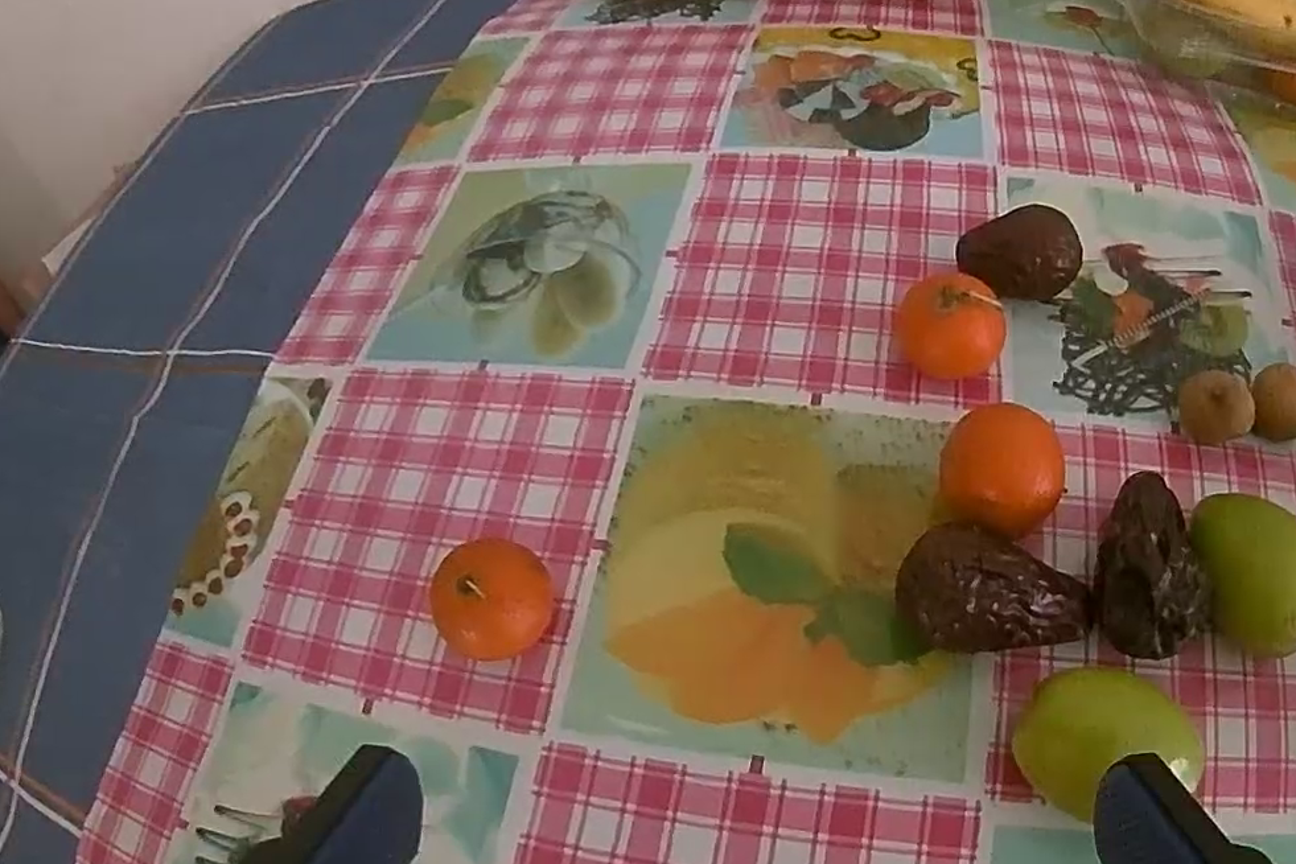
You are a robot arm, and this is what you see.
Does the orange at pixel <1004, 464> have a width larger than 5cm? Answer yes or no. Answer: no
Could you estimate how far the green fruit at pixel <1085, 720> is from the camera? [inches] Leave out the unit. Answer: 7.0
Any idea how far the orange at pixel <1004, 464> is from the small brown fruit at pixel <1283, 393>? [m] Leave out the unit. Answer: 0.113
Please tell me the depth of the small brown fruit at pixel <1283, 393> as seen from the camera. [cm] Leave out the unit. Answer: 22.7
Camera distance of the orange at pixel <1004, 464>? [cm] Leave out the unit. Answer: 21.3
